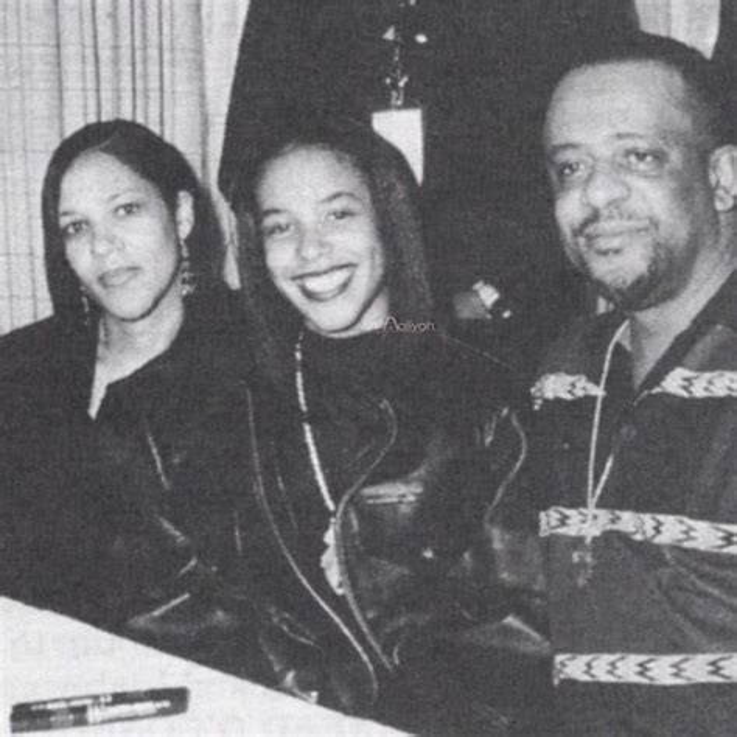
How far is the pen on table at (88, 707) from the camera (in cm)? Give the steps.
Edges: (9, 720), (188, 699)
Real size ≈ 17.2 cm
Size in the image = √((188 - 9)² + (720 - 699)²) = 180 px
Focal length ≈ 1110 px
Depth = focal length · real size / size in the image = 1110 · 17.2 / 180 = 106.1 cm
